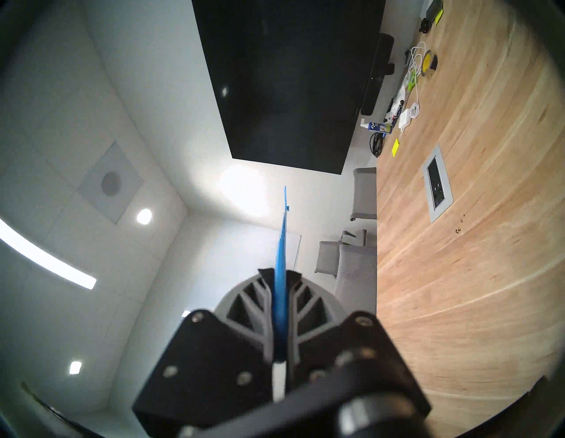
The 3D distance between the spot at pixel 204,126 and the spot at pixel 232,338 comes to 201 cm.
The spot at pixel 448,348 is at a depth of 41 cm.
From the look of it, the spot at pixel 204,126 is 178 cm from the camera.
Taking depth into account, the spot at pixel 448,348 and the spot at pixel 244,360 are 59 cm apart.
The image puts the spot at pixel 244,360 at a depth of 6 cm.
